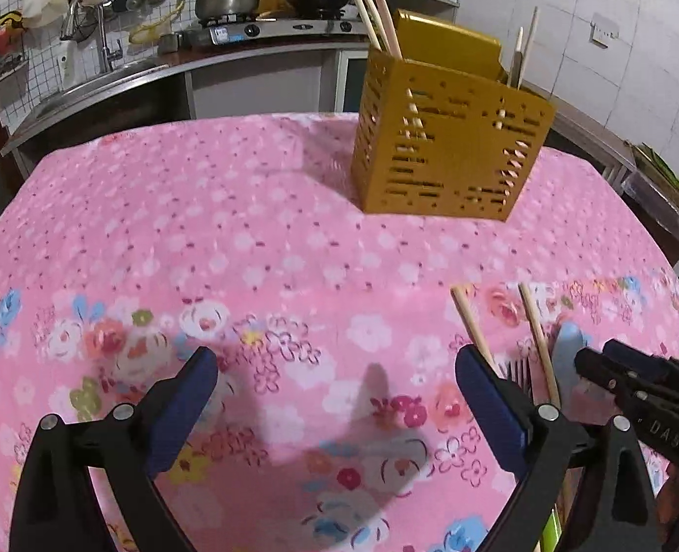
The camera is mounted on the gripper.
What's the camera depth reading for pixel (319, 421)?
The camera is 5.5 inches from pixel (319, 421).
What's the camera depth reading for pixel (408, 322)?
The camera is 7.2 inches from pixel (408, 322).
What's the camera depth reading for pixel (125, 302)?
The camera is 6.5 inches from pixel (125, 302).
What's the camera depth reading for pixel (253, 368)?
The camera is 6.1 inches from pixel (253, 368).
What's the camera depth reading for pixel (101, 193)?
The camera is 9.2 inches from pixel (101, 193).
